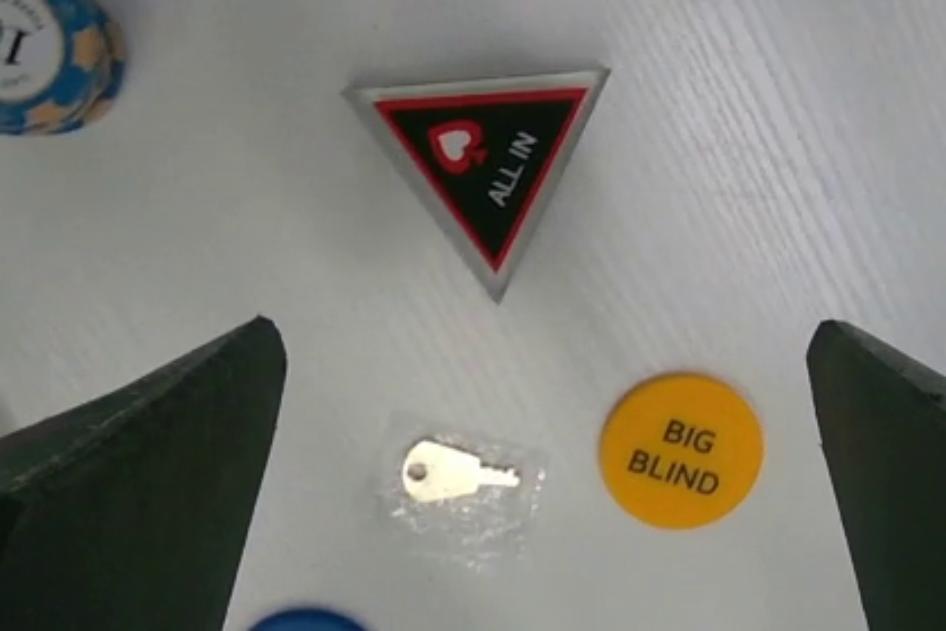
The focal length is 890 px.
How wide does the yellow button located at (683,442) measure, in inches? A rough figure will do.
2 inches
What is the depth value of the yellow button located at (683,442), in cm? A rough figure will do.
26 centimetres
